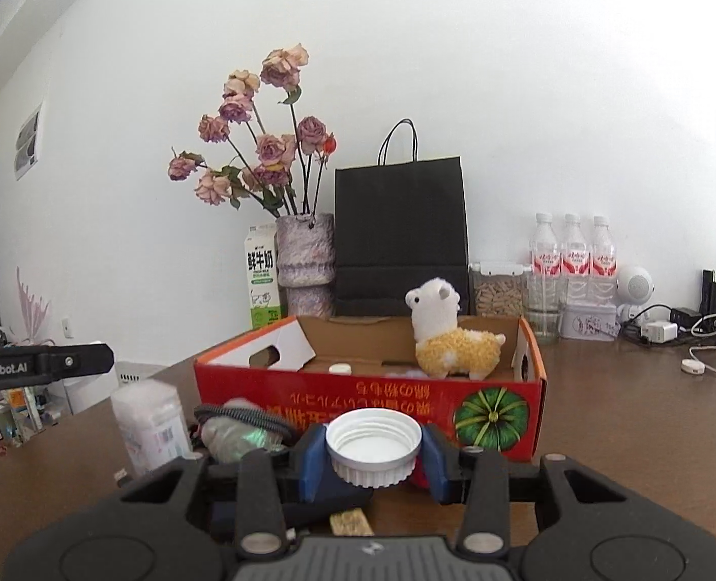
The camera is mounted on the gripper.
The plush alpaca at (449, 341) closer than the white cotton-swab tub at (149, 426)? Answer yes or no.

no

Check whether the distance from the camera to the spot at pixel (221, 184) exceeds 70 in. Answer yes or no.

no

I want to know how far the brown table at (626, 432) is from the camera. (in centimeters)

27.1

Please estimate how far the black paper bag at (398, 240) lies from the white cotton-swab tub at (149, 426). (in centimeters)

55.7

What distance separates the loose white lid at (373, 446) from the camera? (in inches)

4.8

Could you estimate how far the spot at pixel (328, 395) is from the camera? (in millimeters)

308

